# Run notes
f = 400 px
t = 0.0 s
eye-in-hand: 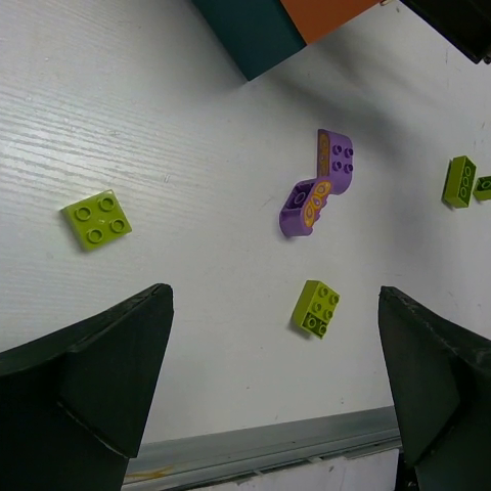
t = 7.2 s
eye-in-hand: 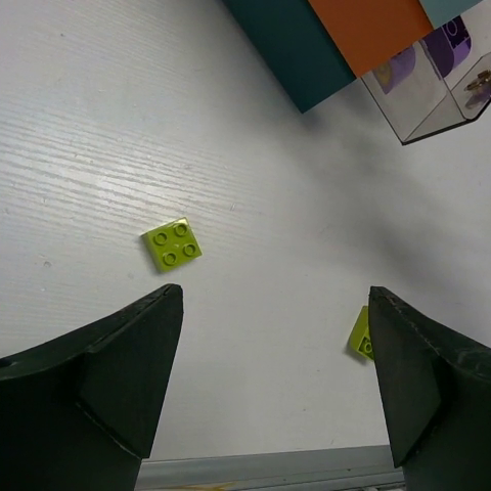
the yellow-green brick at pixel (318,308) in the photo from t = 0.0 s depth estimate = 38.2 cm
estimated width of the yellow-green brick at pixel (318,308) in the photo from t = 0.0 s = 3.7 cm
